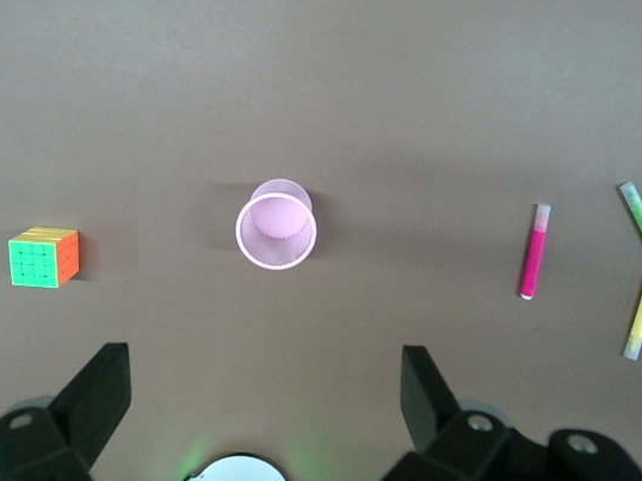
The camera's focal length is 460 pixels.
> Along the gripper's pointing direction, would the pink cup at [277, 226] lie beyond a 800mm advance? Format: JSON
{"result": false}
